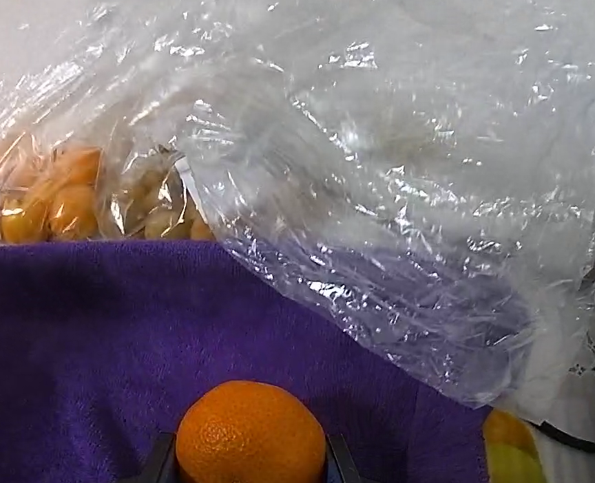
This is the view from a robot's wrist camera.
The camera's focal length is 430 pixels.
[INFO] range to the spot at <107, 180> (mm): 222
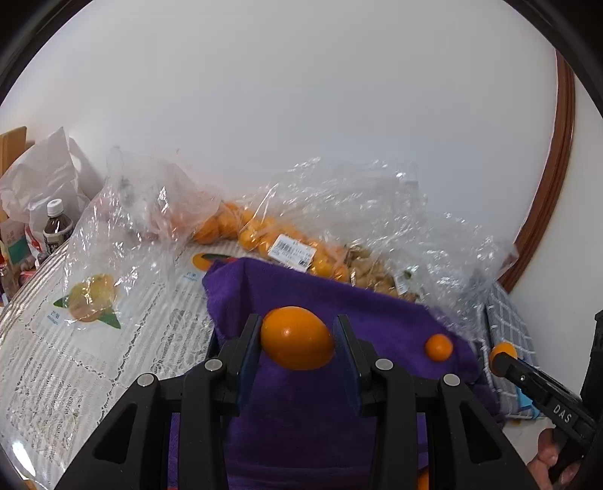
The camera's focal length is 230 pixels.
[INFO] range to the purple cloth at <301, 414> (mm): 157
